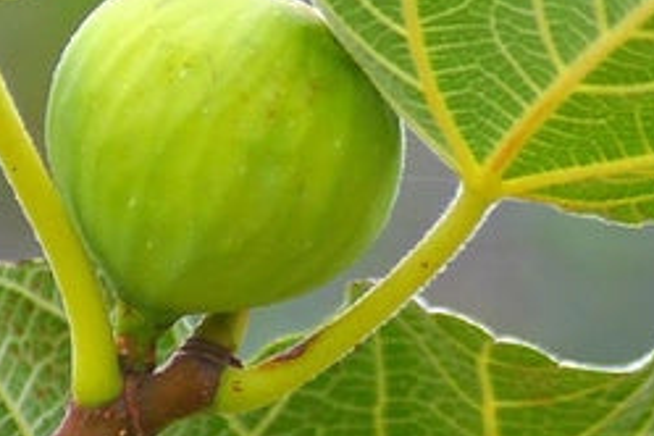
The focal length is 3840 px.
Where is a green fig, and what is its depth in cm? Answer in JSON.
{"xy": [219, 145], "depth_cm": 43.2}
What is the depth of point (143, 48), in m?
0.433
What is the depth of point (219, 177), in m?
0.431
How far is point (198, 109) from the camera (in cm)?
43.1
